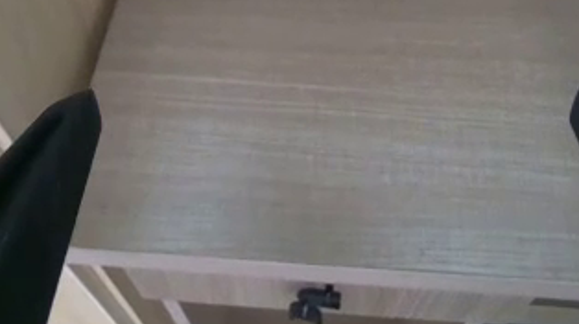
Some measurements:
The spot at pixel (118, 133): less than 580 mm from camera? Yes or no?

yes

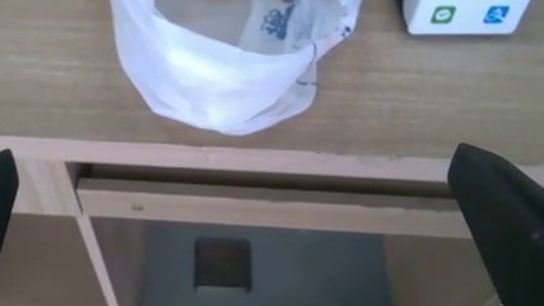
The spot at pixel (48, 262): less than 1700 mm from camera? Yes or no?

yes

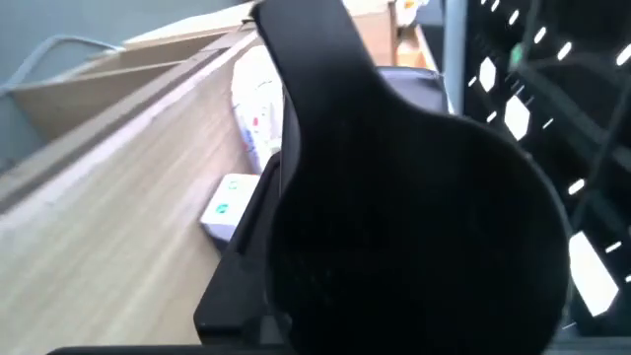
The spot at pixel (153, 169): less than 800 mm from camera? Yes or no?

yes

